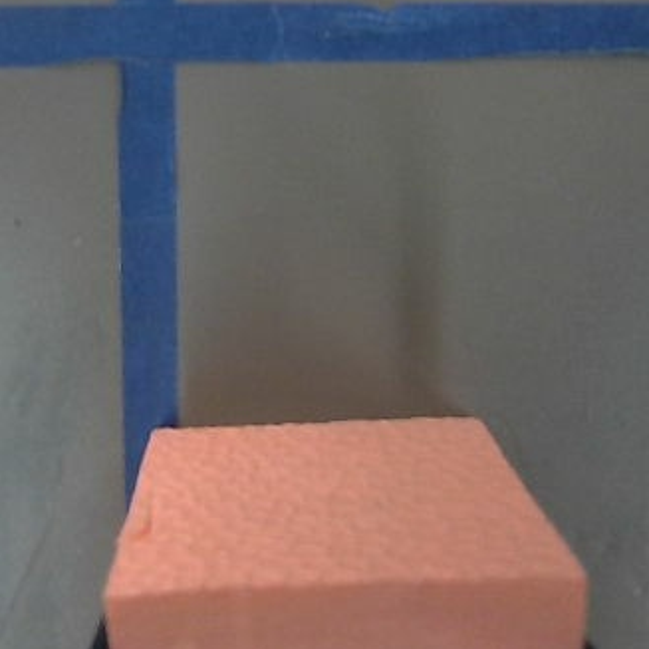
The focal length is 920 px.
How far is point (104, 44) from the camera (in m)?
0.160
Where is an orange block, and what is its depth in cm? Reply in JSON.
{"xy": [334, 588], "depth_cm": 11.4}
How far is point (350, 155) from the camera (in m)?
0.164
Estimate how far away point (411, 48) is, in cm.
16.0
